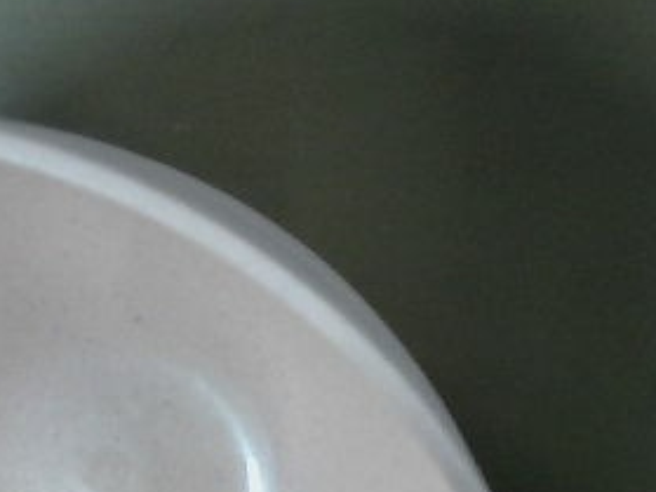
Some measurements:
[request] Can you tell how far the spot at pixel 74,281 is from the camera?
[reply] 6.9 in
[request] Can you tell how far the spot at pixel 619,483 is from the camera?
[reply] 7.3 in
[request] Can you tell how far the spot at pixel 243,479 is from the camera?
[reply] 7.3 in
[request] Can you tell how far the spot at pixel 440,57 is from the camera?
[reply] 6.8 in
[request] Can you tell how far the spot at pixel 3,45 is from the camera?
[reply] 7.1 in
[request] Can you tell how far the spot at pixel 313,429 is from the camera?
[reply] 6.8 in
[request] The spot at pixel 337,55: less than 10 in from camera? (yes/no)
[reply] yes
